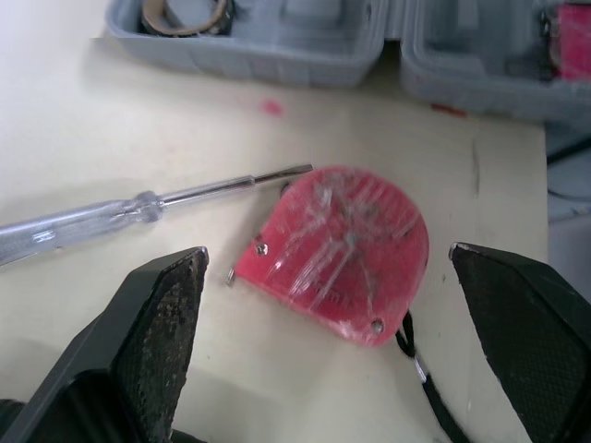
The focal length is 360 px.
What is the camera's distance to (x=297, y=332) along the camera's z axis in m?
0.133

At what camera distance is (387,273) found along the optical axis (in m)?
0.120

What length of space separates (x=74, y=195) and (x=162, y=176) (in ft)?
0.118

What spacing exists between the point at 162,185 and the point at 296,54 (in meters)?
0.076

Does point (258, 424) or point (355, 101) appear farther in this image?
point (355, 101)

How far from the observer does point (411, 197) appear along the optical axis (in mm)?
150

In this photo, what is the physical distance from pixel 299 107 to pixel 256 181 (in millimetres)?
42

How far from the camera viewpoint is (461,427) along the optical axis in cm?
12.2

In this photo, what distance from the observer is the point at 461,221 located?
147 mm

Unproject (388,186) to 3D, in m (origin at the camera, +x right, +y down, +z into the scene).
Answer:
(0.032, -0.013, 0.130)

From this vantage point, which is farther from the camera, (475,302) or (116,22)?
(116,22)

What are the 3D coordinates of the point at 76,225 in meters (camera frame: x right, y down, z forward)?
(-0.086, 0.001, 0.139)

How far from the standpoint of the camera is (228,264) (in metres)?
0.140

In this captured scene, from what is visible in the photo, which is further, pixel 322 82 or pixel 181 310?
pixel 322 82

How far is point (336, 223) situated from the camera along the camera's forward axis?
12.6cm

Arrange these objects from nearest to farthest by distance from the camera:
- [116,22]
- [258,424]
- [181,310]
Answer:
[181,310] < [258,424] < [116,22]

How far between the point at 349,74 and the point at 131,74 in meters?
0.102

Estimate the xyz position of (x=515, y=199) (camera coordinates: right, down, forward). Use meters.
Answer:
(0.091, -0.010, 0.150)

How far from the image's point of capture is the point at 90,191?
0.146 metres

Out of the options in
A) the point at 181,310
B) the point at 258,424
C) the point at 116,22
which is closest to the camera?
the point at 181,310

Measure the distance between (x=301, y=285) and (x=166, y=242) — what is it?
0.058 m

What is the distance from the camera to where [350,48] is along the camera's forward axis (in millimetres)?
158
